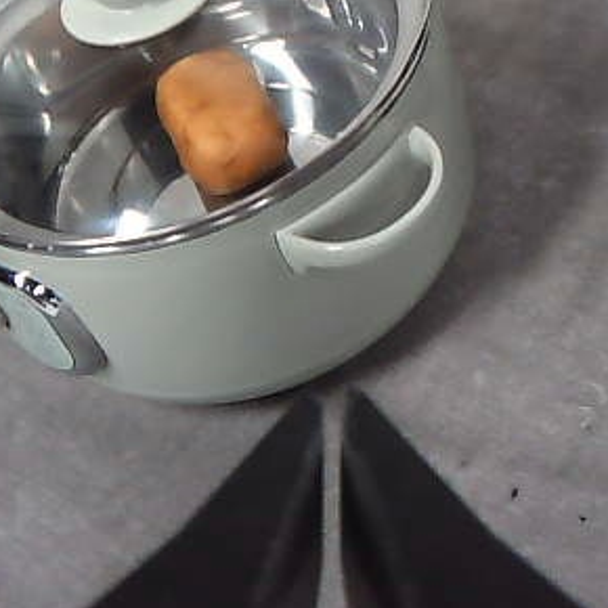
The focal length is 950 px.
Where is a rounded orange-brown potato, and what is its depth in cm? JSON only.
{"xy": [219, 116], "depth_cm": 43.8}
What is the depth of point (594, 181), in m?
0.482
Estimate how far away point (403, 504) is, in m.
0.093
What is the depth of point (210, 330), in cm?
37.4
